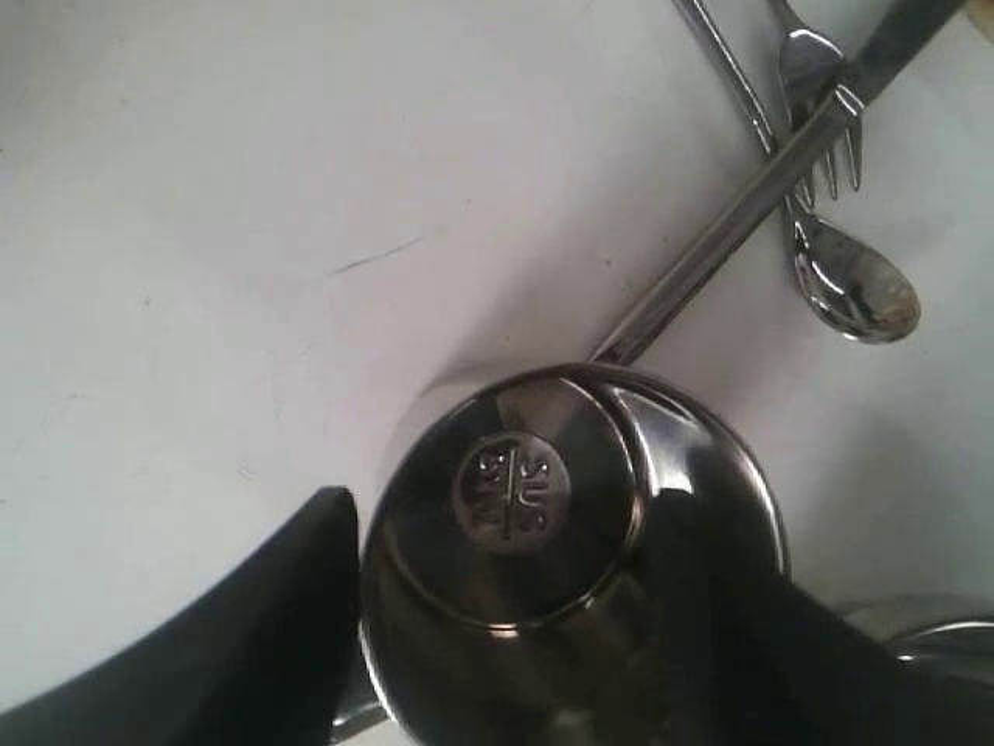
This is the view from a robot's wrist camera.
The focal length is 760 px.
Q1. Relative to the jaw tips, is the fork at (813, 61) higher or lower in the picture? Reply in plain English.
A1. The fork at (813, 61) is higher in the picture.

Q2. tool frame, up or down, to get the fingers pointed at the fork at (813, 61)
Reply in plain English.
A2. In the gripper's own frame, pointing straight at the fork at (813, 61) requires the gripper to move up.

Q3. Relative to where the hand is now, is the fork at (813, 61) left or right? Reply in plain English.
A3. Compared with the jaws, the fork at (813, 61) is off to the right.

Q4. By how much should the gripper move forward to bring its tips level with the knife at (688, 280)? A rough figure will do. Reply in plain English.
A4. In the pointing direction, the distance still to close between the jaws and the knife at (688, 280) is 12 cm.

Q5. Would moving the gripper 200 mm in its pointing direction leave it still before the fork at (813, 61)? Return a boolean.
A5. false

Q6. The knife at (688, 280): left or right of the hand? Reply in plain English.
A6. In the photo, the knife at (688, 280) is found to the right of the gripper.

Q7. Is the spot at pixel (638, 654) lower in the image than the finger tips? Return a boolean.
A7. True.

